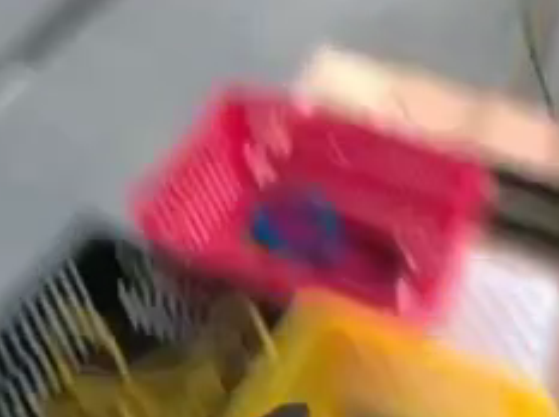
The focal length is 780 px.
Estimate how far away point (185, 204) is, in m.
0.381
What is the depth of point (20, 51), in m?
2.042
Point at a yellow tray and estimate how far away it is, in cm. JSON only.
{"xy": [349, 360], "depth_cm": 34.7}
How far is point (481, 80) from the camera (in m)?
2.211
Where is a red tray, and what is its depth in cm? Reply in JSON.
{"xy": [274, 152], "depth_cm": 43.5}
